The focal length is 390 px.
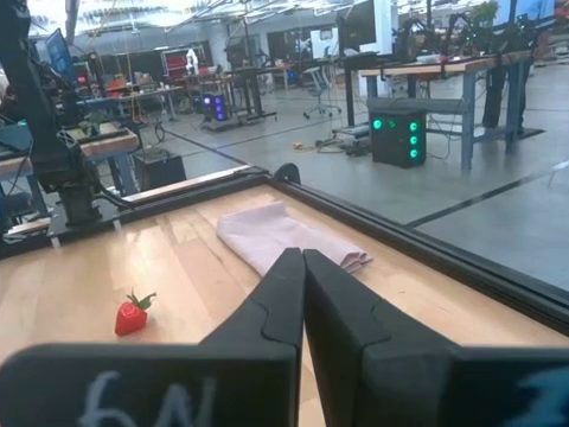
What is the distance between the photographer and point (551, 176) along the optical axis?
10.114ft

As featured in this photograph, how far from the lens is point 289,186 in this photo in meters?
0.742

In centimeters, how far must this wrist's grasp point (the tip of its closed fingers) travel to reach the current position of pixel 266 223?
49.0

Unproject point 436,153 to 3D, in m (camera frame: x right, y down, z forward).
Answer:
(1.539, -0.608, 3.973)

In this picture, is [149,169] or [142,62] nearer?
[149,169]

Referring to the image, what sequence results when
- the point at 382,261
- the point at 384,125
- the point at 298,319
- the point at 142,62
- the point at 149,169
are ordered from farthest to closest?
the point at 142,62 → the point at 384,125 → the point at 149,169 → the point at 382,261 → the point at 298,319

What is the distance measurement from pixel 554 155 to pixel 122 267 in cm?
394.3

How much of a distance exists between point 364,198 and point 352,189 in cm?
25.9

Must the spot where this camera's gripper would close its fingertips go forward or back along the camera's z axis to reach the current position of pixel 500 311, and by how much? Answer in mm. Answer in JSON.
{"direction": "forward", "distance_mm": 254}

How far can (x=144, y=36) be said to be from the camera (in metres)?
4.529

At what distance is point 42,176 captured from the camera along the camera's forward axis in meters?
0.617

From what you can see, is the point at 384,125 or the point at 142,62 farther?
the point at 142,62

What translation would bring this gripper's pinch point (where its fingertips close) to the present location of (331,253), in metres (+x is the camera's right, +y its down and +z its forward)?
(0.051, 0.029, 0.353)

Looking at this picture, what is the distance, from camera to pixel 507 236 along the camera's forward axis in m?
2.317

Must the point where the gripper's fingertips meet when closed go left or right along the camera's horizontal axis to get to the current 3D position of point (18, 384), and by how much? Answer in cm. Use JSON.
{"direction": "left", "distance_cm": 2.7}

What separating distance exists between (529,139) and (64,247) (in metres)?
4.463

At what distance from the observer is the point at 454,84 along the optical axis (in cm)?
393.6

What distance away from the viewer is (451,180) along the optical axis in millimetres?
3252

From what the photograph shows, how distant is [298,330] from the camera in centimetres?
6.3

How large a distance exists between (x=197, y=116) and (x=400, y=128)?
2.803 m

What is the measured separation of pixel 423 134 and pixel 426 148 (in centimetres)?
44.3

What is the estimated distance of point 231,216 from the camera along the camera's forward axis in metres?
0.609

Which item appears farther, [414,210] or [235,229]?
[414,210]

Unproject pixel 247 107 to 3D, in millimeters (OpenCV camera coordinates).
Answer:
(-510, -1430, 5149)

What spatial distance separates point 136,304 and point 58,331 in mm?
94

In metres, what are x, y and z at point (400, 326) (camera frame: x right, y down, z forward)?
(0.020, 0.020, 0.067)

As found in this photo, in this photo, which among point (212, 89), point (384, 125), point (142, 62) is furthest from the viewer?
point (212, 89)
